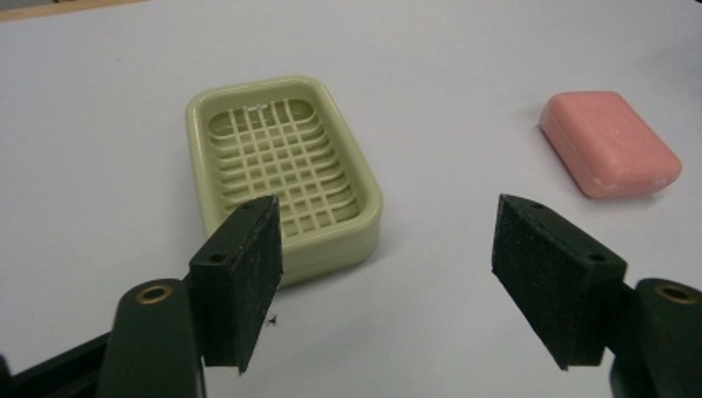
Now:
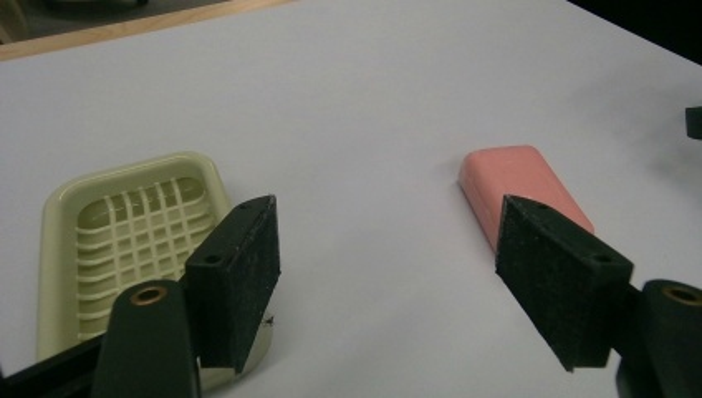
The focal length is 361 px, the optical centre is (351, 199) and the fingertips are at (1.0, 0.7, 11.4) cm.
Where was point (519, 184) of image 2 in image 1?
[605, 127]
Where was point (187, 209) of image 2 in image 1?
[299, 126]
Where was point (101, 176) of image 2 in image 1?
[227, 91]
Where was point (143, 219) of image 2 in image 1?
[262, 131]
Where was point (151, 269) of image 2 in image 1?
[274, 171]
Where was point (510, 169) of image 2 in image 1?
[596, 112]
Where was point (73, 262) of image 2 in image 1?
[212, 158]
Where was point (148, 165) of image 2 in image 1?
[266, 84]
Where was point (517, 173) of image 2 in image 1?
[603, 116]
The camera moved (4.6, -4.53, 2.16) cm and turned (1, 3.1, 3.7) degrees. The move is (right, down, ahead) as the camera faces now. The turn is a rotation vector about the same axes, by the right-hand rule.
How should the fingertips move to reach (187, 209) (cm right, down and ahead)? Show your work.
In image 1: (299, 126)
Lens distortion: small
With the camera's turn undone = (299, 126) rotated by (-1, -3.1, -3.7) degrees = (275, 136)
Parallax in x = 275 - 187 = 88 px
Pixels from centre = 275 - 351 = -76 px
Depth = (focal length * move right - pixels from centre * move ahead) / parallax = (361 * 4.6 - (-76) * 2.16) / 88 = (1660.6 - (-164.16)) / 88 = 1824.76 / 88 = 20.7 cm
Right of the camera = (x - centre x) * depth / focal length = (187 - 351) * 20.7 / 361 = -9.4 cm
Down from the camera = (y - centre y) * depth / focal length = (209 - 199) * 20.7 / 361 = 0.6 cm
Offset = (right, down, depth) - fingertips = (-9.4, 0.6, 20.7) - (1.0, 0.7, 11.4) = (-10.4, -0.1, 9.3) cm
Would the fingertips close on that exact spot? no
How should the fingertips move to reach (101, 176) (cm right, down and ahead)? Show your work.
In image 1: (227, 91)
Lens distortion: small
With the camera's turn undone = (227, 91) rotated by (-1, -3.1, -3.7) degrees = (199, 105)
Parallax in x = 199 - 101 = 98 px
Pixels from centre = 199 - 351 = -152 px
Depth = (focal length * move right - pixels from centre * move ahead) / parallax = (361 * 4.6 - (-152) * 2.16) / 98 = (1660.6 - (-328.32)) / 98 = 1988.92 / 98 = 20.3 cm
Right of the camera = (x - centre x) * depth / focal length = (101 - 351) * 20.3 / 361 = -14.1 cm
Down from the camera = (y - centre y) * depth / focal length = (176 - 199) * 20.3 / 361 = -1.3 cm
Offset = (right, down, depth) - fingertips = (-14.1, -1.3, 20.3) - (1.0, 0.7, 11.4) = (-15.1, -2.0, 8.9) cm
Would the fingertips close on that exact spot? no
